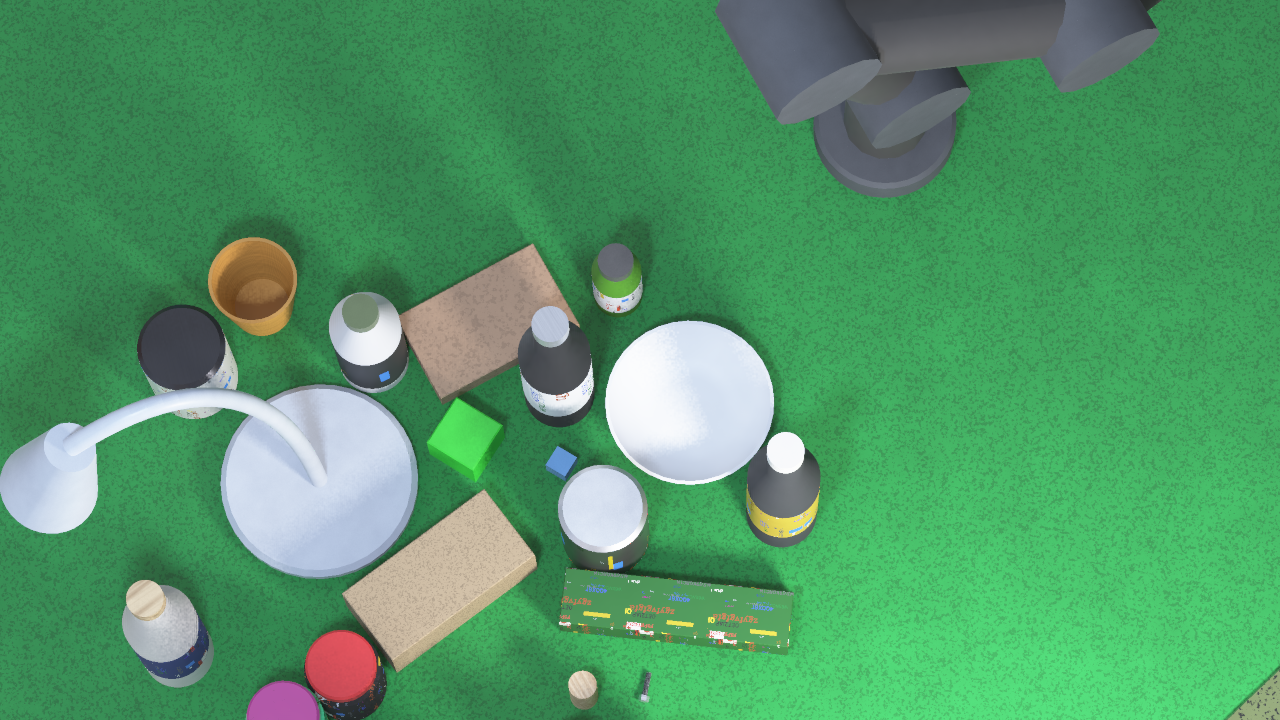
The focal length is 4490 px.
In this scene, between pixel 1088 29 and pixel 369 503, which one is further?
pixel 369 503

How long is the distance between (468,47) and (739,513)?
478mm

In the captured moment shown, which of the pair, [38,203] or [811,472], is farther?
[38,203]

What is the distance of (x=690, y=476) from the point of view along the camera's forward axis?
3.792m

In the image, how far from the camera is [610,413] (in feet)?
12.451

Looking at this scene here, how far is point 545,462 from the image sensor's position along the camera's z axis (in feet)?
12.532

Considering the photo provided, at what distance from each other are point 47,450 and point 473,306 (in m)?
0.536

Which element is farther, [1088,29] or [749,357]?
[749,357]

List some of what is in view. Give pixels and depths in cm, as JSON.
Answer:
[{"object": "can", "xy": [604, 519], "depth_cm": 369.4}, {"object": "cube", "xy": [466, 439], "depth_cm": 377.8}]

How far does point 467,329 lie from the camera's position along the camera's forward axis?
382.6 centimetres

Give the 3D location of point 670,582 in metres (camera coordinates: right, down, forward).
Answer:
(0.025, 0.186, 3.753)

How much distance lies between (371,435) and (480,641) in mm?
199

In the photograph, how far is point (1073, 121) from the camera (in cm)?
388.8

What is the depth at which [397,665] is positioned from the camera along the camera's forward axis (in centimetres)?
375.1

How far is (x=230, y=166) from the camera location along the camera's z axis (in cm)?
389.0

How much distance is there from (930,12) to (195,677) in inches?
33.21

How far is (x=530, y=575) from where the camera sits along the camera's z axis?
12.452 ft

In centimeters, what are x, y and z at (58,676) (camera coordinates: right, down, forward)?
(-49.0, 26.6, 378.0)
